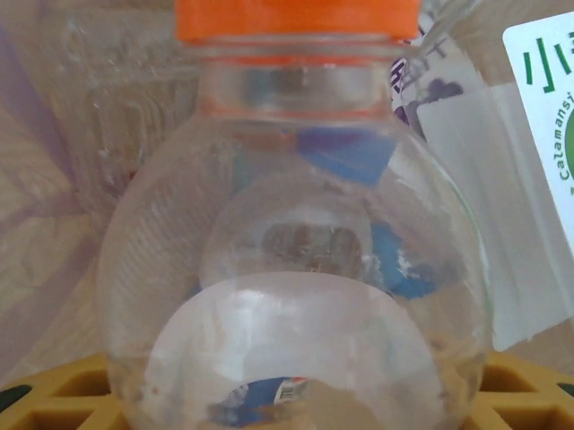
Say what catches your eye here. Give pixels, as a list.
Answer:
- orange cap [298, 18]
- green-and-white label [542, 98]

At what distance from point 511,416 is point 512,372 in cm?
1.2

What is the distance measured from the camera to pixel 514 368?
0.07m

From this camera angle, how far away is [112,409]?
0.188 ft

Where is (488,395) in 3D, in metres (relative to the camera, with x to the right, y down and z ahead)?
(0.035, 0.031, 0.059)

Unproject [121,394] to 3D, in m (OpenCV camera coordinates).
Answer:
(-0.028, 0.031, 0.060)

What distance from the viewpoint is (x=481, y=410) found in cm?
5.5

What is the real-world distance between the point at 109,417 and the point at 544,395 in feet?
0.23

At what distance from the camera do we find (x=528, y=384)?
0.203 feet

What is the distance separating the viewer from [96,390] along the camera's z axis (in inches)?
2.84

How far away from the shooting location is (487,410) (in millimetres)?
55

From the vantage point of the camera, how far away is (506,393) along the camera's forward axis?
0.06m

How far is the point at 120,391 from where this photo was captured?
0.06m
